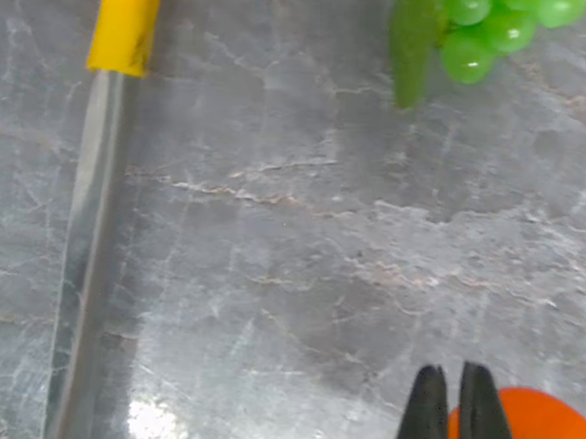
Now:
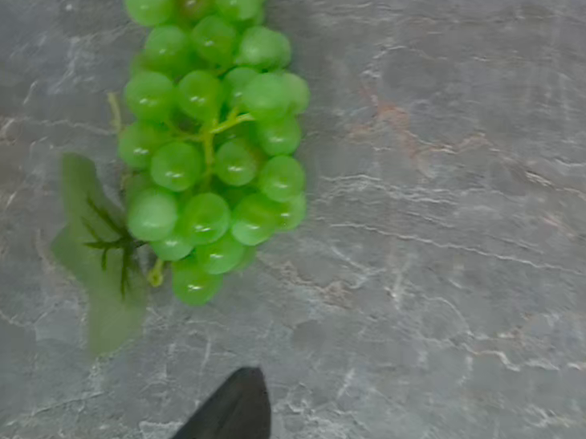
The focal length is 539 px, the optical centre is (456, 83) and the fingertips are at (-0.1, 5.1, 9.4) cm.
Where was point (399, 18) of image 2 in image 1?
out of view
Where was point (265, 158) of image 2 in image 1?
out of view
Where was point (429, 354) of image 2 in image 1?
out of view
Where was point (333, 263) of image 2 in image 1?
[579, 76]
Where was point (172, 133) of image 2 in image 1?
out of view
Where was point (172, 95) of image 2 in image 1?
out of view
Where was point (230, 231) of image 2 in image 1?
[539, 4]
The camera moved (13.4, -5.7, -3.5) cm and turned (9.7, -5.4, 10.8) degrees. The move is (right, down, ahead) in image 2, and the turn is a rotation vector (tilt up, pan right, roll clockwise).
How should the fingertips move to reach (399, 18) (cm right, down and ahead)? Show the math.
Match in image 1: out of view, so can't triangulate
Estimated depth ≈ 29.1 cm
Right of the camera ≈ -3.1 cm
Down from the camera ≈ -3.3 cm
Offset = (right, down, depth) - fingertips = (-3.1, -3.3, 29.1) - (-0.1, 5.1, 9.4) = (-3.0, -8.4, 19.7) cm
If I closed now, would that point be between the fingertips? no
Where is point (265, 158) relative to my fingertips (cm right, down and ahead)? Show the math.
Match in image 1: out of view, so can't triangulate
Estimated depth ≈ 22.7 cm
Right of the camera ≈ -8.0 cm
Down from the camera ≈ 3.0 cm
Offset = (right, down, depth) - fingertips = (-8.0, 3.0, 22.7) - (-0.1, 5.1, 9.4) = (-7.9, -2.1, 13.3) cm
If I closed now, would that point be between the fingertips? no
